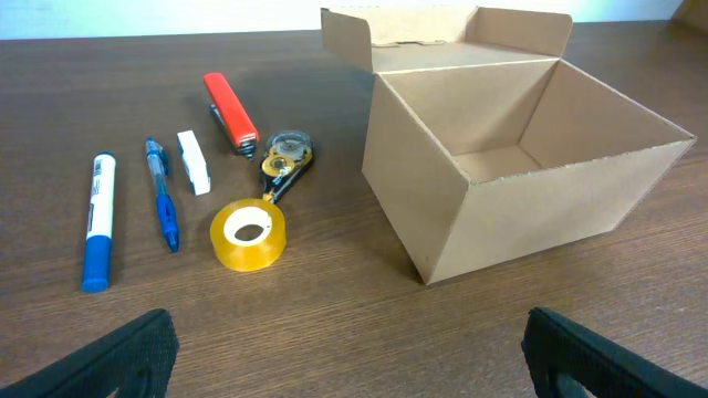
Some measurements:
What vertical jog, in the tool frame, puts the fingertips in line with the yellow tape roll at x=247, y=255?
Down by 0.074 m
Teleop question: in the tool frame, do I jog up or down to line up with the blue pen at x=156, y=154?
Down
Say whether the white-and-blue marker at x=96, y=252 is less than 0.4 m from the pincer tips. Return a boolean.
True
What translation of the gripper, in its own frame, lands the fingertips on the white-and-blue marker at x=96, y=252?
Left by 0.175 m, down by 0.067 m and forward by 0.130 m
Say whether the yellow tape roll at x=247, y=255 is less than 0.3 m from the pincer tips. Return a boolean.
True
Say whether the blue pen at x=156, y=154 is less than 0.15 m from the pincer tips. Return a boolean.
False
